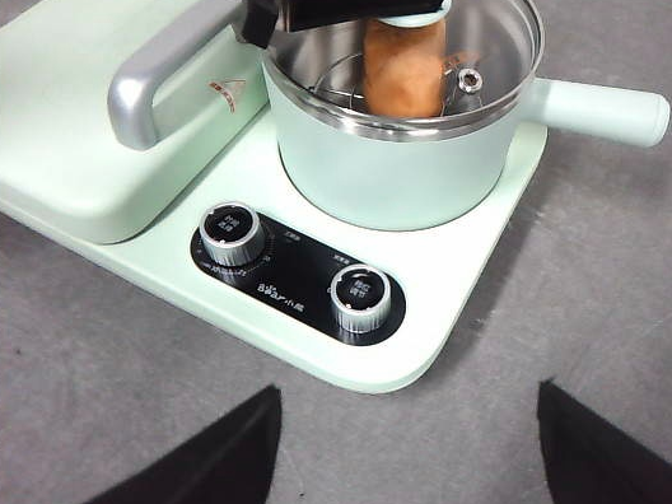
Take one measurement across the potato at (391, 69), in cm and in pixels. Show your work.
Actual size ≈ 4.6 cm
Endpoints: (364, 69), (443, 69)
Size in pixels = 443 - 364 = 79 px
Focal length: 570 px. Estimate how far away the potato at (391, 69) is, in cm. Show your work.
Distance = focal length * actual size / size in pixels = 570 * 4.6 / 79 = 33.2 cm
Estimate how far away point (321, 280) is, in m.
0.331
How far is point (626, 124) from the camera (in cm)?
33.5
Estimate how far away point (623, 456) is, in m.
0.089
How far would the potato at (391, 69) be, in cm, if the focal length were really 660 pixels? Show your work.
Distance = focal length * actual size / size in pixels = 660 * 4.6 / 79 = 38.4 cm
